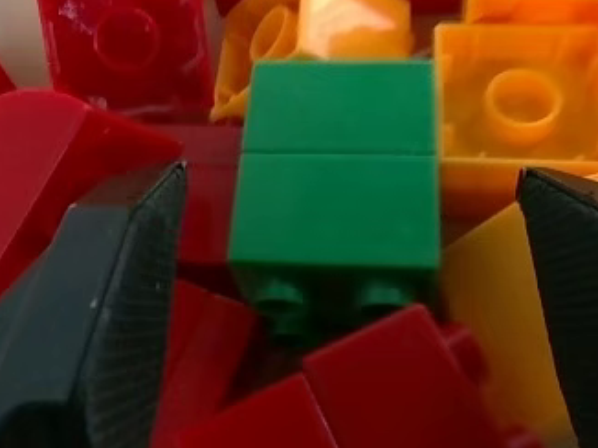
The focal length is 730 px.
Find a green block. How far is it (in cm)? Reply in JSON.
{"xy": [309, 105], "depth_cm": 11.5}
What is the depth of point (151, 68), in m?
0.140
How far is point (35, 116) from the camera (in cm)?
10.9
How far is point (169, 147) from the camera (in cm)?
12.0
